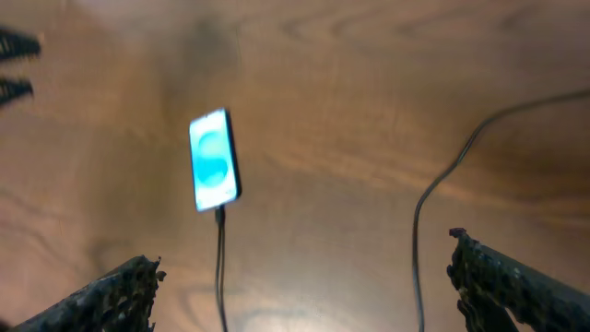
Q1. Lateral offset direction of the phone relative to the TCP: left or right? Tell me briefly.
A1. Confirmed: left.

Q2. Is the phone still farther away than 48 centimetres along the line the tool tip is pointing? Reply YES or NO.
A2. NO

